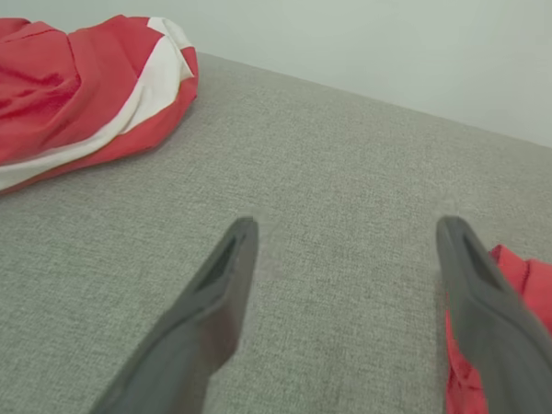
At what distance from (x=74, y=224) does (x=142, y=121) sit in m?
0.080

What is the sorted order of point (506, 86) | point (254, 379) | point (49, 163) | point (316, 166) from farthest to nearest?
1. point (506, 86)
2. point (316, 166)
3. point (49, 163)
4. point (254, 379)

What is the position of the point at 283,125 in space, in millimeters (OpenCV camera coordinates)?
(7, -60, 337)

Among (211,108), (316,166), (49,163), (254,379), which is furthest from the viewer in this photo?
(211,108)

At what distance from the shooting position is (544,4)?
19.38 inches

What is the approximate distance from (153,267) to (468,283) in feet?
0.544

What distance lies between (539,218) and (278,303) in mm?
196

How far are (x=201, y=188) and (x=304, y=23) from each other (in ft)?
1.303

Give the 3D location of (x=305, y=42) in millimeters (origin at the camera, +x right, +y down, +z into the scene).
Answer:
(41, -216, 592)

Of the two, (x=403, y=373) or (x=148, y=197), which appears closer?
(x=403, y=373)

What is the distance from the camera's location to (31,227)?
0.755ft

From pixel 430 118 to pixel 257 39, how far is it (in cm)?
29.2

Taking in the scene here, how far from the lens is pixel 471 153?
35.1cm

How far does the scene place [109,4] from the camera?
0.636m

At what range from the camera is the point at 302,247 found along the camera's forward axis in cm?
23.3

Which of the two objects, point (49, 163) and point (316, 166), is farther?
point (316, 166)

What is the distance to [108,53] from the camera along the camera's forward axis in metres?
0.299

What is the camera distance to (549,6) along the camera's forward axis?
1.613ft

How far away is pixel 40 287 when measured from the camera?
8.08 inches

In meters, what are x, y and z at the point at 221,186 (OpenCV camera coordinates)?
(-0.030, -0.012, 0.266)

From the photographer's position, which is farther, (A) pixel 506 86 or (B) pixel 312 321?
(A) pixel 506 86

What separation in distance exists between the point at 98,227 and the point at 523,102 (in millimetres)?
545

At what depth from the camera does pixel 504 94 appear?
1.823 feet
